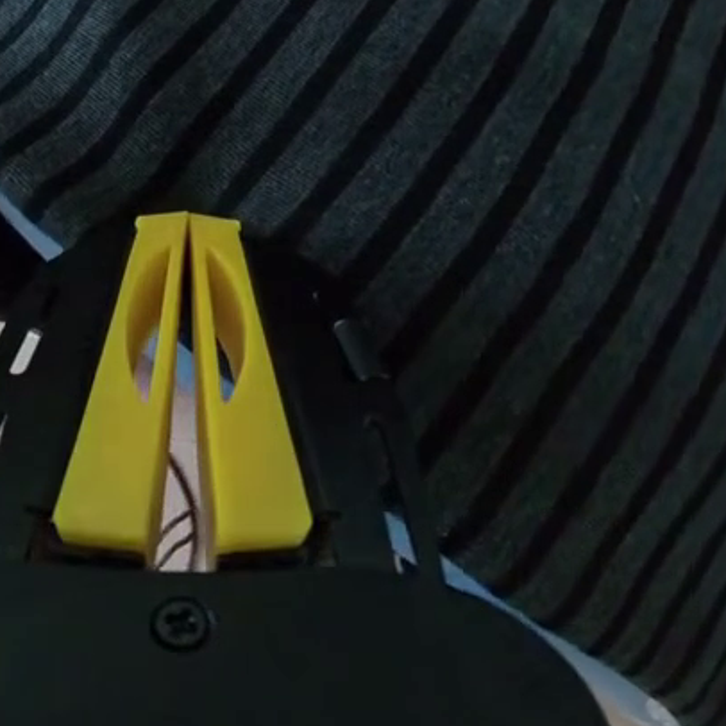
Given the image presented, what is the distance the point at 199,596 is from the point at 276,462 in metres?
0.03

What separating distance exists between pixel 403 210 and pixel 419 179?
0.045 feet

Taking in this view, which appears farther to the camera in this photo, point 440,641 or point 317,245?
point 317,245

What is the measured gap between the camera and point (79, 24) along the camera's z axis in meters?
0.17

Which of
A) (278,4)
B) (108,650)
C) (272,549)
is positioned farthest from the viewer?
(278,4)

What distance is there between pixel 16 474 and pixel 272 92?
0.18 metres

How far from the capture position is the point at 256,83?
18.4 centimetres

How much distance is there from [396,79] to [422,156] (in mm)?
34

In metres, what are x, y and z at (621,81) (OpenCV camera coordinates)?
(0.121, -0.108, 0.188)

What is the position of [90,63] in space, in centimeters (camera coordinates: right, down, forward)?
(-11.9, -13.5, 17.6)

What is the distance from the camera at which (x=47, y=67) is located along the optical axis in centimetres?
17.5

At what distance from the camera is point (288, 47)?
0.18 metres

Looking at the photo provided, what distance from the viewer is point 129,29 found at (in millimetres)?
176

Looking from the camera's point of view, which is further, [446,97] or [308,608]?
[446,97]

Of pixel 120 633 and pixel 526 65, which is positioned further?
pixel 526 65

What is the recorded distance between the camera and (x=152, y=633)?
0.163 ft

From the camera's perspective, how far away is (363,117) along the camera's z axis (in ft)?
0.61

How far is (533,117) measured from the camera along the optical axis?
0.19 metres

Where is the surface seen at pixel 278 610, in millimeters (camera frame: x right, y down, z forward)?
(-8, 28, 55)

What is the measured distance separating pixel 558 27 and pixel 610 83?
0.03 meters

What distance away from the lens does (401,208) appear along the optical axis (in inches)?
7.46

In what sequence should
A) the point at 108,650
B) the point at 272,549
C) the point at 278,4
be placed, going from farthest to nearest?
the point at 278,4
the point at 272,549
the point at 108,650
